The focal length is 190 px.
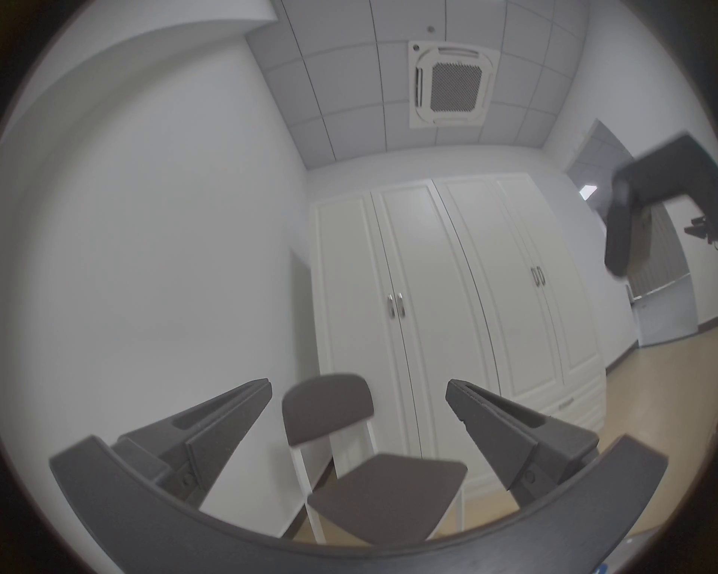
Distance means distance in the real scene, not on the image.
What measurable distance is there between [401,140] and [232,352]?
2.471 meters

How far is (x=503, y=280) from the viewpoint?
83.3cm

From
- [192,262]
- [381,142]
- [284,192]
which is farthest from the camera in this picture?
[381,142]

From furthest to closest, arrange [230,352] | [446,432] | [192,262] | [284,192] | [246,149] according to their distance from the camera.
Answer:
[284,192], [246,149], [446,432], [230,352], [192,262]

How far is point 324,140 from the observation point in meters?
1.749

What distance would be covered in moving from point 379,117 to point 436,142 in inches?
31.59

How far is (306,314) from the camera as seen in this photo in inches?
53.92

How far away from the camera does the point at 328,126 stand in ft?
5.244

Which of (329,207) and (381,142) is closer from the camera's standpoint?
(329,207)

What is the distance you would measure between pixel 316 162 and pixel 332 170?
0.731ft

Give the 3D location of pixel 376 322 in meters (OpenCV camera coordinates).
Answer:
(0.082, 0.156, 0.874)

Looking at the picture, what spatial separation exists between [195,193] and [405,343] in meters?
1.029

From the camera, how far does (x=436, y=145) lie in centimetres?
193.4

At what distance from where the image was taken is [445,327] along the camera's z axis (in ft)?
2.686

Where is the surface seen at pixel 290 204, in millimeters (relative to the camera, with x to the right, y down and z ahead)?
(-545, -667, 1434)

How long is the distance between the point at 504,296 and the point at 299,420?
1.007m

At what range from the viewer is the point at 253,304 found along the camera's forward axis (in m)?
0.809

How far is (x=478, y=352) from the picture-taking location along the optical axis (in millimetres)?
760

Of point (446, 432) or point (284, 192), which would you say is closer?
point (446, 432)

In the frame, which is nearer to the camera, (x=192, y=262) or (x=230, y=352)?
(x=192, y=262)

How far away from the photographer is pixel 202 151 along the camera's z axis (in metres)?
0.540

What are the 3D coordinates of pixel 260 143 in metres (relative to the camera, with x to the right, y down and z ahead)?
(-0.653, -0.965, 1.028)

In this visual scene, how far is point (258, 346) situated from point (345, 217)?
2.668 ft
